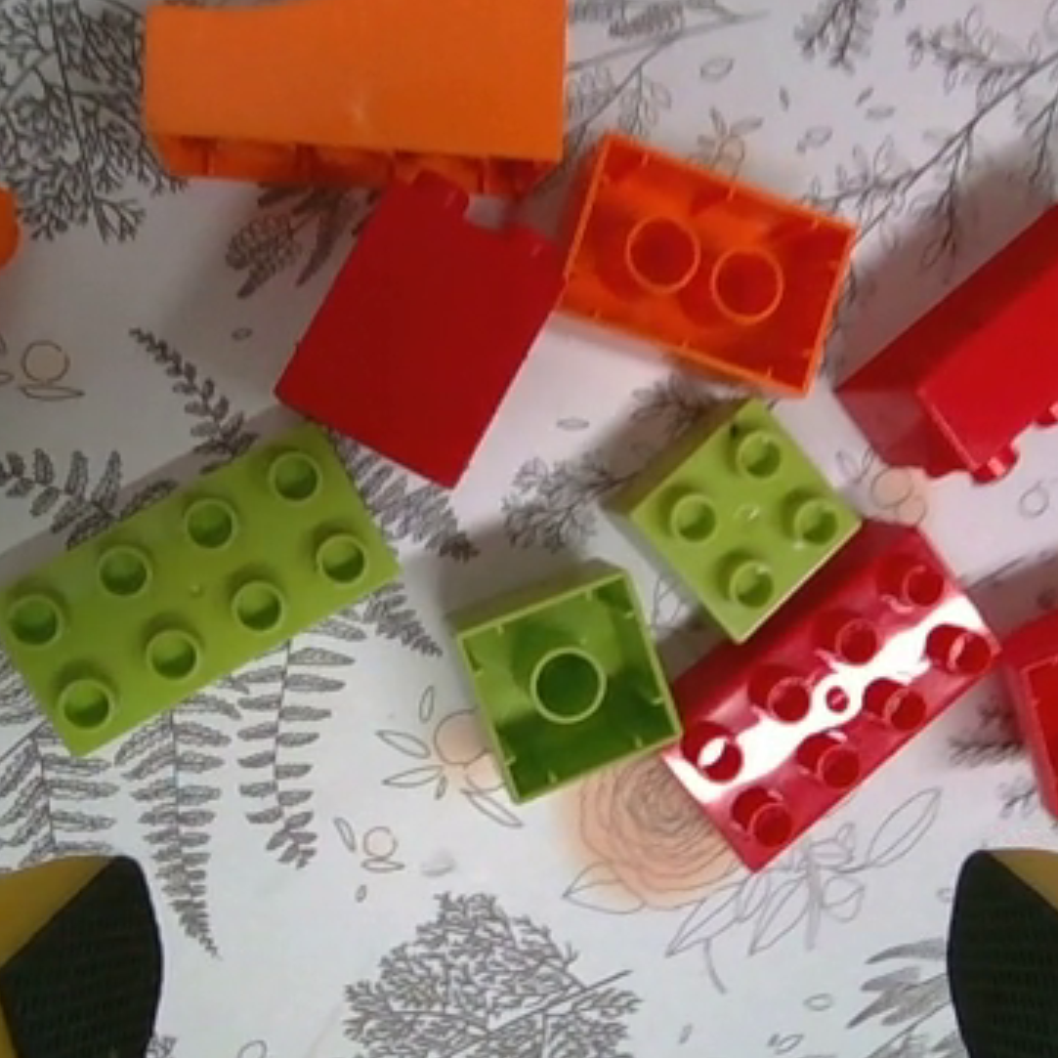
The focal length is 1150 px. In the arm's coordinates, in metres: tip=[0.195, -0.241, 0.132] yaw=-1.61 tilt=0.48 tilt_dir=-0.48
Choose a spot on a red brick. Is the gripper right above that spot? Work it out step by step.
Red brick: at (830, 693)
Going straight down, the gripper lands at: (410, 663)
Offset right in the picture ≈ 0.074 m
Offset up in the picture ≈ -0.007 m
Picture right, in the arm's axes = (cos(yaw), sin(yaw)) = (cos(-1.61), sin(-1.61)) = (-0.039, -0.999)
Picture up, in the arm's axes = (-sin(yaw), cos(yaw)) = (0.999, -0.039)
Move = offset right · picture right + offset up · picture up = 0.074 · (-0.039, -0.999) + (-0.007) · (0.999, -0.039) = (-0.010, -0.074) m
Goal = tip + move = (0.195, -0.241) + (-0.010, -0.074) = (0.185, -0.315) m
Distance to move = √((-0.010)² + (-0.074)²) = 0.075 m
Lined up (within 0.02 m)? 0.075 ≥ 0.02, so no
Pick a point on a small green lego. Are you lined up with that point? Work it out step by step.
Small green lego: at (567, 684)
Going straight down, the gripper lands at: (410, 663)
Offset right in the picture ≈ 0.025 m
Offset up in the picture ≈ -0.003 m
Picture right, in the arm's axes = (cos(yaw), sin(yaw)) = (cos(-1.61), sin(-1.61)) = (-0.039, -0.999)
Picture up, in the arm's axes = (-sin(yaw), cos(yaw)) = (0.999, -0.039)
Move = offset right · picture right + offset up · picture up = 0.025 · (-0.039, -0.999) + (-0.003) · (0.999, -0.039) = (-0.004, -0.025) m
Goal = tip + move = (0.195, -0.241) + (-0.004, -0.025) = (0.191, -0.266) m
Distance to move = √((-0.004)² + (-0.025)²) = 0.025 m
Lined up (within 0.02 m)? 0.025 ≥ 0.02, so no
